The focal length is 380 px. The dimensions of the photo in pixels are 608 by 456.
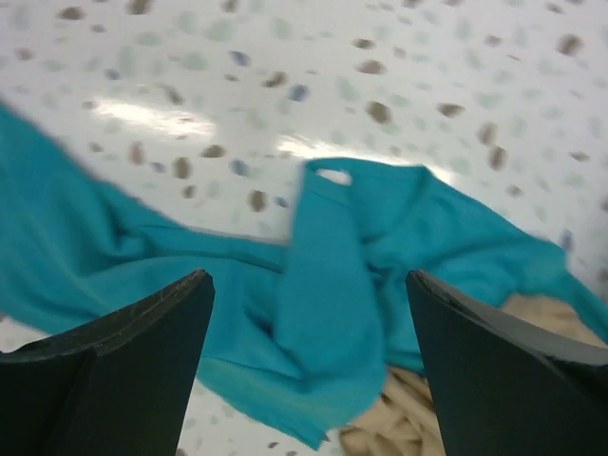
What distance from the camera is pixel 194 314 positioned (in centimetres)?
12.9

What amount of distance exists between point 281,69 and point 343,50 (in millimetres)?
55

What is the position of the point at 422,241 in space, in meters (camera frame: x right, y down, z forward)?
(0.098, 0.007, 0.332)

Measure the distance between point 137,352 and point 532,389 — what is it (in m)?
0.08

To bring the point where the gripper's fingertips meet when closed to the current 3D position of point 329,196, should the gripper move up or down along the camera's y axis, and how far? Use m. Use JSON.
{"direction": "up", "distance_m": 0.047}

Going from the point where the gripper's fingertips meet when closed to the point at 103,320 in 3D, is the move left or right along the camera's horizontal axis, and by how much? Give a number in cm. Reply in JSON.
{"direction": "left", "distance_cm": 5.1}

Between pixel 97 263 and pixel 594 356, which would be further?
pixel 97 263

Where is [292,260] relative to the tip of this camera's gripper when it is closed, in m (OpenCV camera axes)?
(-0.013, 0.002, 0.134)

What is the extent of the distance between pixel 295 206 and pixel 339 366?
13.0cm

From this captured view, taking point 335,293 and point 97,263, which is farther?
point 97,263

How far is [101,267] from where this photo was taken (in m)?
0.31

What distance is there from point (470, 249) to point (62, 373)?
1.064 feet

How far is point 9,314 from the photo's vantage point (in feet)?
1.05

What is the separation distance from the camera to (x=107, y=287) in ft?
0.96

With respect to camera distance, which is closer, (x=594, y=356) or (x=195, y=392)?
(x=594, y=356)

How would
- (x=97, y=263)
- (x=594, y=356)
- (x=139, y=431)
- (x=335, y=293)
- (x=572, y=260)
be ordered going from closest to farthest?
1. (x=594, y=356)
2. (x=139, y=431)
3. (x=335, y=293)
4. (x=97, y=263)
5. (x=572, y=260)

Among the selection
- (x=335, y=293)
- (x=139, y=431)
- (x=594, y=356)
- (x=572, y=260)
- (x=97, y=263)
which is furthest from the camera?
(x=572, y=260)

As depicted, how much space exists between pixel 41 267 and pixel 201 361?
16.4 centimetres

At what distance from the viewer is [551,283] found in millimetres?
329

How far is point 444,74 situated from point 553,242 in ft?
0.59

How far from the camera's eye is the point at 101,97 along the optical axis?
0.31 m

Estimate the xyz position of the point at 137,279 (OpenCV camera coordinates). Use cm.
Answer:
(-14.0, 3.7, 30.0)

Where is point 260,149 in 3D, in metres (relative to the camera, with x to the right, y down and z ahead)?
(-0.044, -0.073, 0.323)

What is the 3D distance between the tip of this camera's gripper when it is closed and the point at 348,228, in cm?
14.0

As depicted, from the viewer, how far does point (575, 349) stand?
72 millimetres

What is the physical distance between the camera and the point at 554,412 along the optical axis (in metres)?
0.06

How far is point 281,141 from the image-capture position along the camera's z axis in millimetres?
322
